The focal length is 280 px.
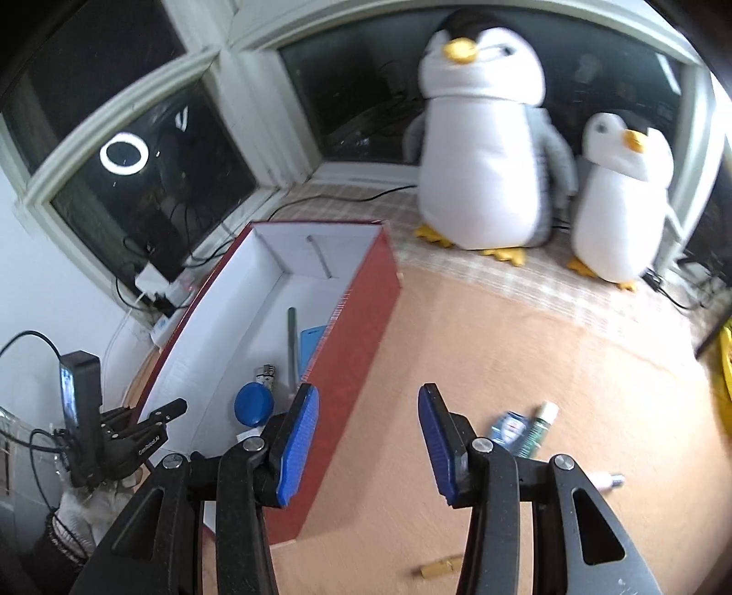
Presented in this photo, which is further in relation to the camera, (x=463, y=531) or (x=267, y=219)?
(x=267, y=219)

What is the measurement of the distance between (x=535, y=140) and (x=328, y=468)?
0.39 metres

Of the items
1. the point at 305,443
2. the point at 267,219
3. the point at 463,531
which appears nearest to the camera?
the point at 305,443

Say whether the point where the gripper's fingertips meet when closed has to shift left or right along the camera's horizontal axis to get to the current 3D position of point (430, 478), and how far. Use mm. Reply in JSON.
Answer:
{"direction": "right", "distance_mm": 55}

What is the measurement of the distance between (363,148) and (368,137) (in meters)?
0.03

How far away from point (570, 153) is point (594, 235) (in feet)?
0.32

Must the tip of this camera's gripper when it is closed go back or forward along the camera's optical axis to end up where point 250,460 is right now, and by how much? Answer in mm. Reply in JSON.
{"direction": "back", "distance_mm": 63}

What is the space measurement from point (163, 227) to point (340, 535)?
0.56 meters

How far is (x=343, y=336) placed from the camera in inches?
8.73

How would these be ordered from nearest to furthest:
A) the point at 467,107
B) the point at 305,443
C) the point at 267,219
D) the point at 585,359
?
the point at 305,443 < the point at 467,107 < the point at 585,359 < the point at 267,219

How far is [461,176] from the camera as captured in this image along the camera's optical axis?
10.31 inches

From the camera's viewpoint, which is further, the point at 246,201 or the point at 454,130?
the point at 246,201

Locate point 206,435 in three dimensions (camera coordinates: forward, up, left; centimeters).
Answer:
(28.8, -14.8, 20.3)

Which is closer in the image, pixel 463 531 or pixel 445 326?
pixel 463 531

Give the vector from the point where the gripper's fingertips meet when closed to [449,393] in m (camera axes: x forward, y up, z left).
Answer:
(0.126, -0.037, -0.077)

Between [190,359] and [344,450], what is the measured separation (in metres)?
0.20

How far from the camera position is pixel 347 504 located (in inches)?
8.61

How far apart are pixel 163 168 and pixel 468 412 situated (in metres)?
0.60

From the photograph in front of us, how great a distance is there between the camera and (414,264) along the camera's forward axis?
354mm

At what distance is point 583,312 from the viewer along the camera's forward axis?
255mm

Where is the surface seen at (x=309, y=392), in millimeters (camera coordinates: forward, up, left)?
(108, -30, 23)

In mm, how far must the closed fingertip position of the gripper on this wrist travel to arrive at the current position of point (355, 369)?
127

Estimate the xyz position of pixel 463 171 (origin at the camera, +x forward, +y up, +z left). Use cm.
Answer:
(25.7, 15.4, -10.1)

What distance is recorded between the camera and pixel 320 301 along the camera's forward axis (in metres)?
0.36

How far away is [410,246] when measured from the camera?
0.37 m

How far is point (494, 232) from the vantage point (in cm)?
29.3

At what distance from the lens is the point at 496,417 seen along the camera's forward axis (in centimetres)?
22.9
